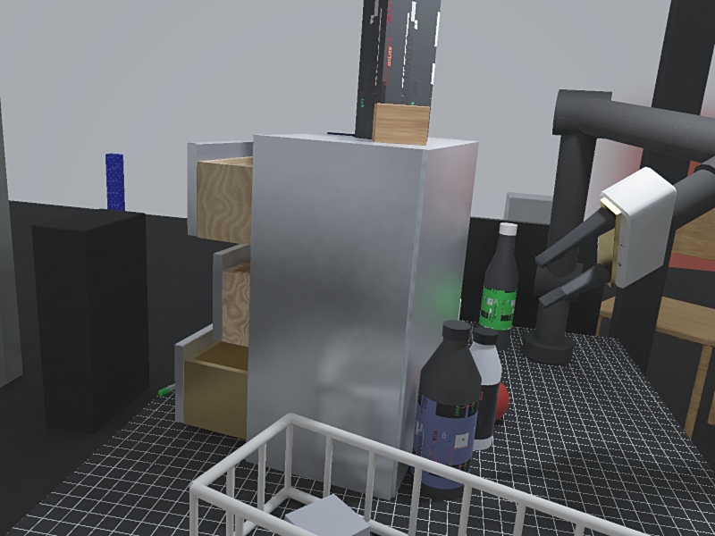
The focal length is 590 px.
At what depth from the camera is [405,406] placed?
63.1 cm

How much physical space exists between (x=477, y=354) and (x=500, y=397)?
10.7 centimetres

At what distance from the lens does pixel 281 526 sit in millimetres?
448

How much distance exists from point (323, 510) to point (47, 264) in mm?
1655

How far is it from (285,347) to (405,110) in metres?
0.284

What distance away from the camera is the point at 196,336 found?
747 mm

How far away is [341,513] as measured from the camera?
0.535 meters

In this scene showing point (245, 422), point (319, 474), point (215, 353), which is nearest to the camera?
point (319, 474)

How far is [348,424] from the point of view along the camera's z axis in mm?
640

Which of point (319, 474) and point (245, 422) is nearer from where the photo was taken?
point (319, 474)

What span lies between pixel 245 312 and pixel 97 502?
24.6cm

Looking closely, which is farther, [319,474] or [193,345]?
[193,345]

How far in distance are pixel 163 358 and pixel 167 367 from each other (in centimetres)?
10.0

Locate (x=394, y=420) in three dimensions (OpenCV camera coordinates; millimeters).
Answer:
(39, 160, 621)

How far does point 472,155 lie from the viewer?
834 mm

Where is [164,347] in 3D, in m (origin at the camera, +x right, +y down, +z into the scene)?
(-0.898, 0.371, 2.738)

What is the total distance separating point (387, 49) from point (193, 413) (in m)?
0.493

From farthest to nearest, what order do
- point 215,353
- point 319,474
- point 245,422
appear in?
point 215,353 → point 245,422 → point 319,474

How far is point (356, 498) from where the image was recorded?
643mm

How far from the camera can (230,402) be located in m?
0.713

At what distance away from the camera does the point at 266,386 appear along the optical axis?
2.178 ft

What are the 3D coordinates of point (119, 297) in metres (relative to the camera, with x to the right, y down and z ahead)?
(-0.831, 0.101, 2.060)
